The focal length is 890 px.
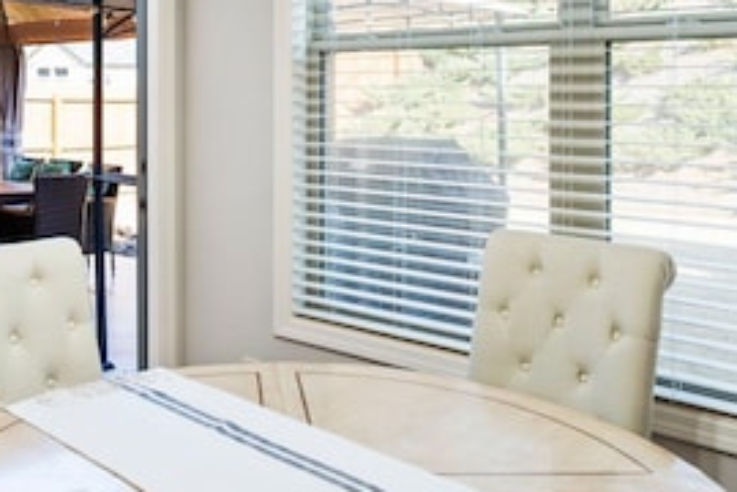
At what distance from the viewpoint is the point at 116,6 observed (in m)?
4.31

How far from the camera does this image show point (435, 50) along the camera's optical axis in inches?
100

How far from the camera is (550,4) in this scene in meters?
2.31

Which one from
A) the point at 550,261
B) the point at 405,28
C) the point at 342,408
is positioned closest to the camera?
the point at 342,408

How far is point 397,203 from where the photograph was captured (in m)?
2.67

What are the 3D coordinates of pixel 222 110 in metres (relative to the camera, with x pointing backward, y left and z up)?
(-2.98, 0.51, 0.47)

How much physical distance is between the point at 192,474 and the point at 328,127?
5.26 feet

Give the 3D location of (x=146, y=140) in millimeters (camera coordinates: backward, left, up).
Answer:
(-3019, 785, 370)

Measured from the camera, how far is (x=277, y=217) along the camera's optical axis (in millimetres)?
2867

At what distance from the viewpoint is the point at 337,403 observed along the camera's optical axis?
5.78ft

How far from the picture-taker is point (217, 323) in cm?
308

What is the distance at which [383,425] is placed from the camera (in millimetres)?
1653

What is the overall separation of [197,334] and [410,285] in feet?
2.91

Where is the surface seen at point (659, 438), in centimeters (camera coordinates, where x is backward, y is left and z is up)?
(-224, -66, -44)

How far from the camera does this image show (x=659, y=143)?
2.19m

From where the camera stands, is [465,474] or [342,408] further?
[342,408]

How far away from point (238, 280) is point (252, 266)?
0.08 meters

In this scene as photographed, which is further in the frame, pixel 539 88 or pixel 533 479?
pixel 539 88

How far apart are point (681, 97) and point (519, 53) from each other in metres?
0.42

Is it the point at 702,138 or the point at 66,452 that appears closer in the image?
the point at 66,452

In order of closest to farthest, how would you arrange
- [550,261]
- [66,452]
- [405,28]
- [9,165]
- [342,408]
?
[66,452] < [342,408] < [550,261] < [405,28] < [9,165]

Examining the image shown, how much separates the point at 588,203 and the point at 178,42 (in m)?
1.52

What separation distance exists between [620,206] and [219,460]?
126 centimetres
